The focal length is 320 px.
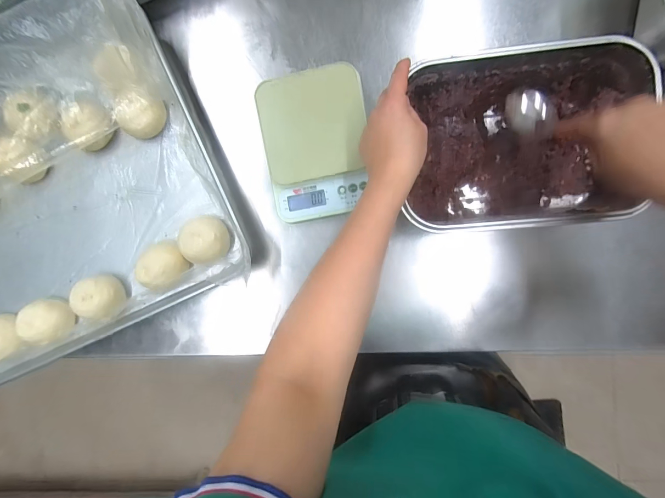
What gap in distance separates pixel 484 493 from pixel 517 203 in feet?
1.183

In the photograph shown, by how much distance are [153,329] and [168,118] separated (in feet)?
1.041

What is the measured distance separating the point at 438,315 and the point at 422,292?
4.1 centimetres

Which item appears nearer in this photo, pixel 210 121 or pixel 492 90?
pixel 492 90

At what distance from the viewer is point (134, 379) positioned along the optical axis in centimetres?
151.0

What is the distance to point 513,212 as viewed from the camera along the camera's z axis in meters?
0.433

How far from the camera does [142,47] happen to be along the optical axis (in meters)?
0.423

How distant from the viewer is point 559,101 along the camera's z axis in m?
0.413

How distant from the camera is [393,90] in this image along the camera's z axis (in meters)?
0.348

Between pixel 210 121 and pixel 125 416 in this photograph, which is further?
pixel 125 416

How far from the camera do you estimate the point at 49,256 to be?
497 mm

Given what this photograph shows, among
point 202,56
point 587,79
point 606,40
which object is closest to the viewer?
point 606,40

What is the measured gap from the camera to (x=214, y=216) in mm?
470

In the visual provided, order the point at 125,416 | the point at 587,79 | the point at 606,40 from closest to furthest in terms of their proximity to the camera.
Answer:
1. the point at 606,40
2. the point at 587,79
3. the point at 125,416

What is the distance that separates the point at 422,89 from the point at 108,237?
496mm

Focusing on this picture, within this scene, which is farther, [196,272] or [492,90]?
[196,272]

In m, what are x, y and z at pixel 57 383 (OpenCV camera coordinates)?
(-1.158, 0.568, 1.354)

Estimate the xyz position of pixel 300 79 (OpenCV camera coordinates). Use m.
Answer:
(-0.043, -0.228, 0.433)

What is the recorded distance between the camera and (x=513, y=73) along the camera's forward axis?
0.389 m

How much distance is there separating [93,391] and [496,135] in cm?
178.4

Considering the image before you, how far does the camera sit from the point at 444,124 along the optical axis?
0.396 m

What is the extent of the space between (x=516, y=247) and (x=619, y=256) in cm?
13.0

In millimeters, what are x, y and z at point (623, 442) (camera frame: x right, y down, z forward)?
(1167, 776, 1288)
